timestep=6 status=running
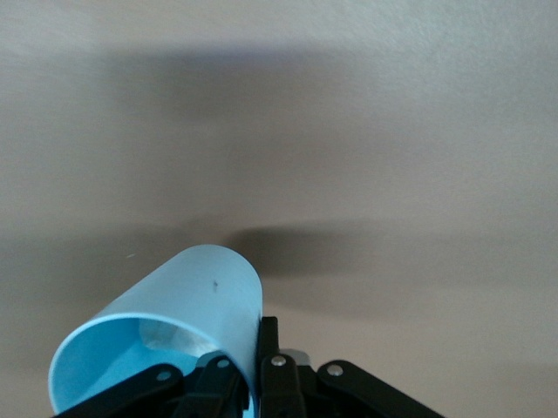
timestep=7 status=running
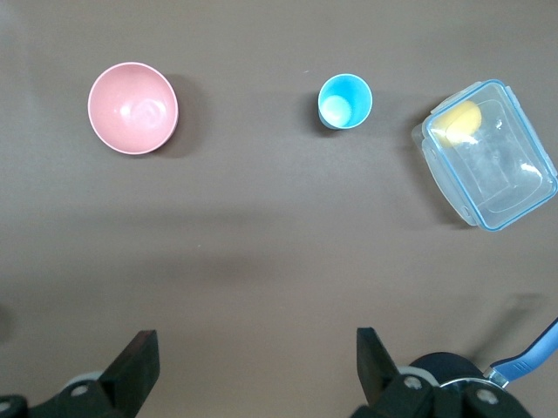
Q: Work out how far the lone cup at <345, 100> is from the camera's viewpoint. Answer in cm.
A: ~54.8 centimetres.
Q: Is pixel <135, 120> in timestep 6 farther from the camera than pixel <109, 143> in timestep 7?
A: Nope.
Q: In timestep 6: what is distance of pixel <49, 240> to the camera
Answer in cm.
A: ~23.2 centimetres.
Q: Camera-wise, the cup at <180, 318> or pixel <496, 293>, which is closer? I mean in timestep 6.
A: The cup at <180, 318>.
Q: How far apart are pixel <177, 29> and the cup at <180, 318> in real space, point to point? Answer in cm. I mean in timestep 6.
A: ~14.0 centimetres.
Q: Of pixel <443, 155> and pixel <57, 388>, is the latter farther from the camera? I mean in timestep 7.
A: Yep.
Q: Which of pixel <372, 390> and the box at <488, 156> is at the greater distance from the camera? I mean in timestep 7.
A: The box at <488, 156>.
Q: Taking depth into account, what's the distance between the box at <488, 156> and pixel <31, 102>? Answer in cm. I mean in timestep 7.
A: ~73.8 centimetres.
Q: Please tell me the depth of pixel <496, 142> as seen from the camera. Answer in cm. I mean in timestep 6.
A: ~17.7 centimetres.
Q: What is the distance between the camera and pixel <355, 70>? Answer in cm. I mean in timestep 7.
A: ~55.0 centimetres.
